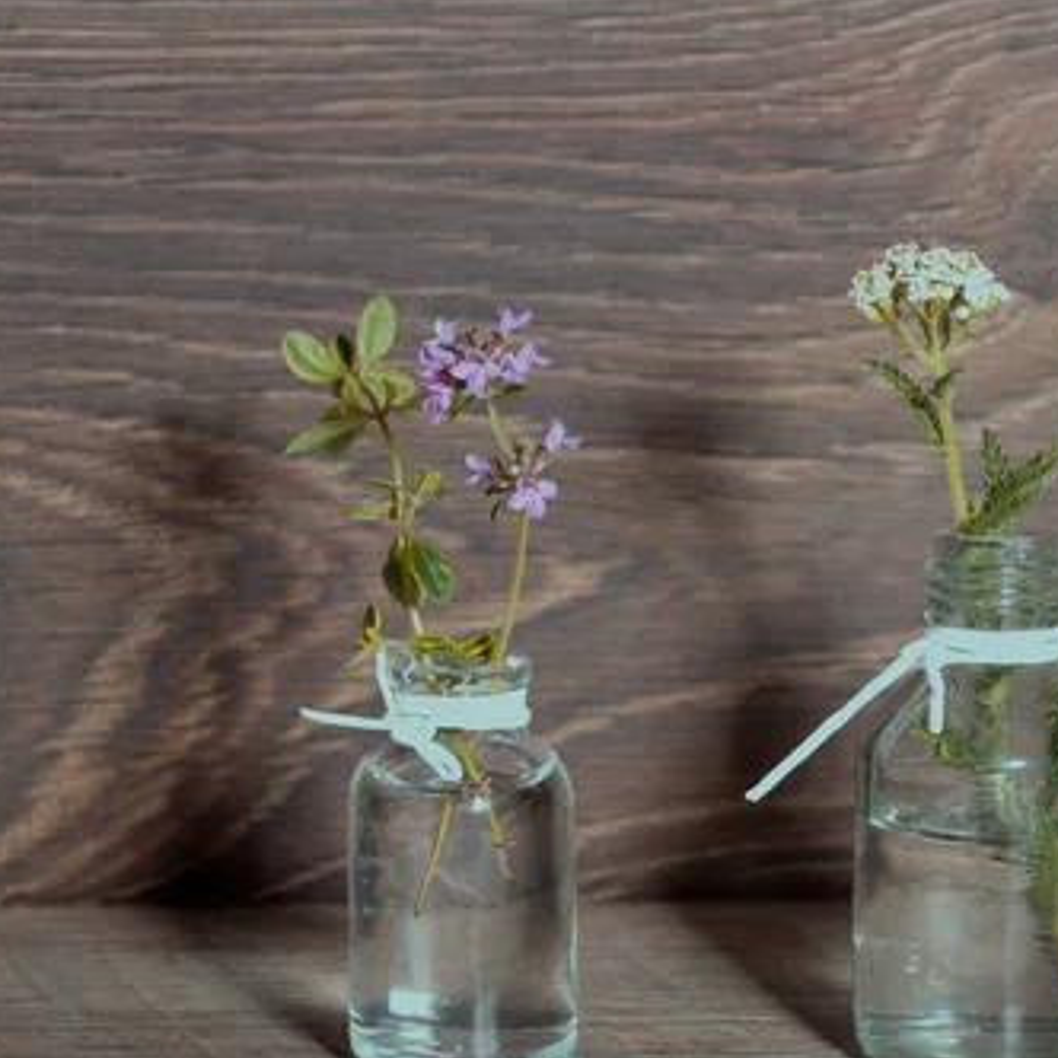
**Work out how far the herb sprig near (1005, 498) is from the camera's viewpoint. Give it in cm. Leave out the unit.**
47.6

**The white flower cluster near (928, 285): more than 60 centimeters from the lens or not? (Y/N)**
N

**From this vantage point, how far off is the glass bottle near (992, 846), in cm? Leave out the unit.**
47.4

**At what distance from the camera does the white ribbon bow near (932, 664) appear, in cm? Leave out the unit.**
47.7

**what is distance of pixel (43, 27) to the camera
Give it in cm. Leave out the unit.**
53.2

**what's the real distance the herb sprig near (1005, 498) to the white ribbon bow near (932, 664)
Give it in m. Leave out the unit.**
0.023

